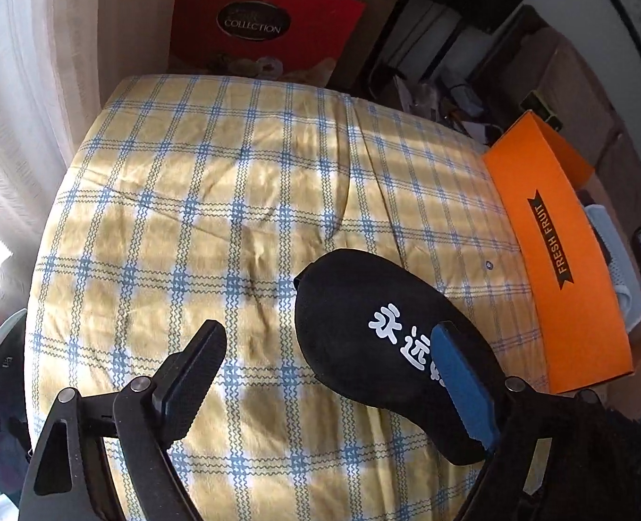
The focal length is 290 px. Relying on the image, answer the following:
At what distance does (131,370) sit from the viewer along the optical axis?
4.46 inches

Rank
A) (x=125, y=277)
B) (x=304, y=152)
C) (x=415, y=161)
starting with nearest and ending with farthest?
(x=125, y=277) < (x=304, y=152) < (x=415, y=161)

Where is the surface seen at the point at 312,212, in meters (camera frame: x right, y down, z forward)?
(-0.005, -0.030, 0.183)

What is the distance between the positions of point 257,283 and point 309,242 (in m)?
0.040

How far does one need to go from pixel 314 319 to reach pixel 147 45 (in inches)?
14.36

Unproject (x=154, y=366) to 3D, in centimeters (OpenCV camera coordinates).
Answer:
(-8.0, 5.2, 11.8)

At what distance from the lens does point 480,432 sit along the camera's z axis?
65mm

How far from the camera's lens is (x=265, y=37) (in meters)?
0.360

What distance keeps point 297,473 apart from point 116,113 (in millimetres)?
270

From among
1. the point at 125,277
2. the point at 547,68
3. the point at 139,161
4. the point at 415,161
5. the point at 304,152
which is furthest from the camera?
the point at 547,68

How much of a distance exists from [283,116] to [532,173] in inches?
9.71

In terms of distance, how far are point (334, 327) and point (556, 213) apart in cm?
23.0

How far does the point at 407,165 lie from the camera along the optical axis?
0.242 meters

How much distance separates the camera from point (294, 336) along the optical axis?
14.8 cm

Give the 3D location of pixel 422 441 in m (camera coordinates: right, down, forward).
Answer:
(0.058, 0.106, 0.138)

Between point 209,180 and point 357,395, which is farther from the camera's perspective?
point 209,180

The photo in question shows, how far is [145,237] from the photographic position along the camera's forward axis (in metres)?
0.142

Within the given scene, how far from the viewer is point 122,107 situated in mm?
169

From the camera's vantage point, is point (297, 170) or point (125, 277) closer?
point (125, 277)

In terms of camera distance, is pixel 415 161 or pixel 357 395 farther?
pixel 415 161

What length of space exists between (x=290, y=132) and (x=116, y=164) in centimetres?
13.0

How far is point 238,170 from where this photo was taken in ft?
0.587

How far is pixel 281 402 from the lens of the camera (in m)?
0.131
